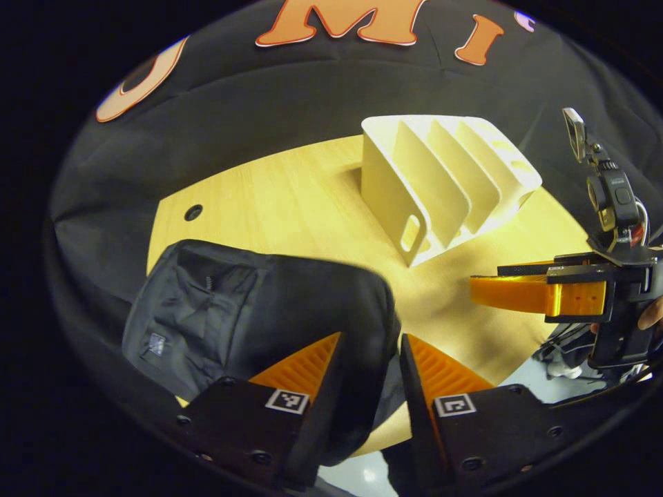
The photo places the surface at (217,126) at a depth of 16 inches.
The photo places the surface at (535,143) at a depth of 17 inches.
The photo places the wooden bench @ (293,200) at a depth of 17 inches.
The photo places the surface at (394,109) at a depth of 20 inches.
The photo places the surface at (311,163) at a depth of 20 inches.
